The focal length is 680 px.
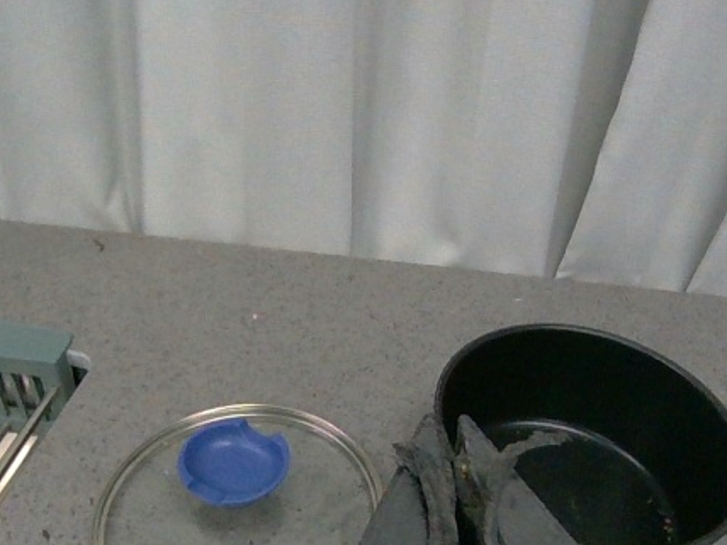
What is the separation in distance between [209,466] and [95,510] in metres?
0.083

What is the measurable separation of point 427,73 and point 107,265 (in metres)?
0.333

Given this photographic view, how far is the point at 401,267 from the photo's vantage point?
25.60 inches

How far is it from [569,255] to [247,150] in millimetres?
311

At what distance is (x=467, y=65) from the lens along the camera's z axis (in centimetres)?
55.8

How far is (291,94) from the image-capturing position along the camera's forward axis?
0.575 m

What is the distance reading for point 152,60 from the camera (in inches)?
22.91

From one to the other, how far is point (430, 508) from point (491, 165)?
21.12 inches

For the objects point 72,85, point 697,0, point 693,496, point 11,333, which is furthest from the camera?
point 72,85

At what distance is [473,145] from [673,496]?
320mm

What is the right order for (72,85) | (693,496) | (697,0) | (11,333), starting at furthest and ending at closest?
(72,85), (11,333), (697,0), (693,496)

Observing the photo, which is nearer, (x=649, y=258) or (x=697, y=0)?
(x=697, y=0)

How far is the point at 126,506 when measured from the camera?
0.406 metres

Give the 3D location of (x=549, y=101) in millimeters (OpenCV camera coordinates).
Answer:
(149, -137, 549)

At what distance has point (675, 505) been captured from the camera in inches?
16.06

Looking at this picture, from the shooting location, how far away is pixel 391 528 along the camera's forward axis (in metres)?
0.072

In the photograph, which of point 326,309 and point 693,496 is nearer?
point 693,496

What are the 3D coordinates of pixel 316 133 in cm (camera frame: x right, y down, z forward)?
(-4.0, -11.9, 59.3)

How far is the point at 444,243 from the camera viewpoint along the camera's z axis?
2.133 feet

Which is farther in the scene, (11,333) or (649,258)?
(649,258)

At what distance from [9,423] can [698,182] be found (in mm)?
624

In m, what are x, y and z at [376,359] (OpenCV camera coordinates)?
(0.010, 0.069, 0.536)

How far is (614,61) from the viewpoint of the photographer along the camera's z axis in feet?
1.807
